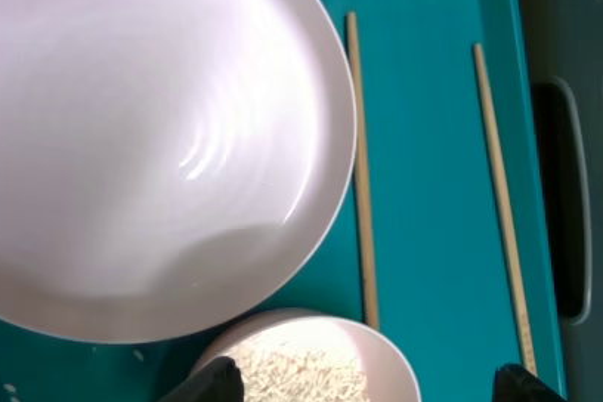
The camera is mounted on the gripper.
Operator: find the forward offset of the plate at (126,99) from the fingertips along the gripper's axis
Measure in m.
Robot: About 0.136 metres.
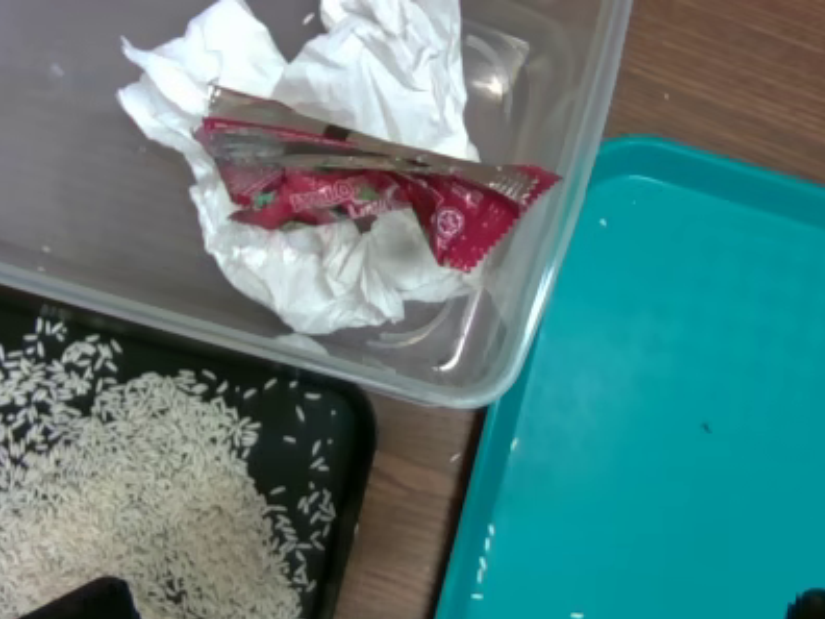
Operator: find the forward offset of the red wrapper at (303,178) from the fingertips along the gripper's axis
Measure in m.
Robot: About 0.193 metres.
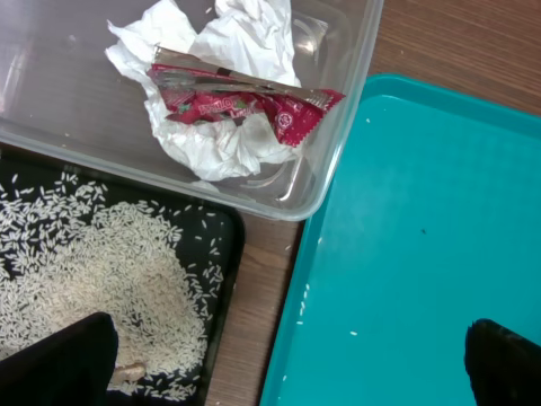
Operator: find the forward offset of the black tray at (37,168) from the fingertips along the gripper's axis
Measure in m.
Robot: About 0.206 metres.
